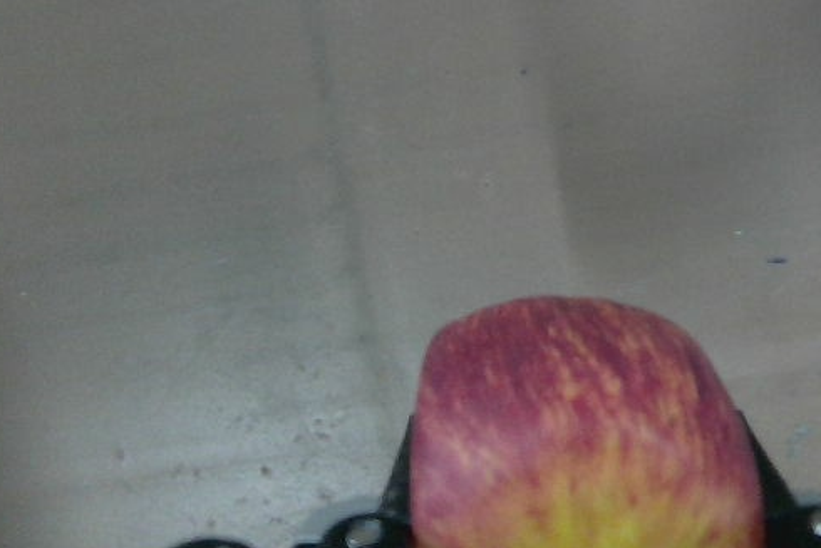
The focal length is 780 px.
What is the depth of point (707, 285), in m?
0.25
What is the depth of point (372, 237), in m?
0.25
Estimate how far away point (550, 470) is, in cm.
11.4
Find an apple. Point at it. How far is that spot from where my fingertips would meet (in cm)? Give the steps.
Where the fingertips would meet: pixel (573, 454), depth ~ 16.0 cm
Apple: pixel (582, 446), depth ~ 11.5 cm
Ahead = object depth - fingertip depth = 11.5 - 16.0 = -4.5 cm
Right of the fingertips ~ -0.2 cm
Down from the fingertips ~ -1.7 cm
Straight-line distance = sqrt(ahead**2 + right**2 + down**2) = sqrt((-4.5)**2 + (-0.2)**2 + (-1.7)**2) = 4.8 cm
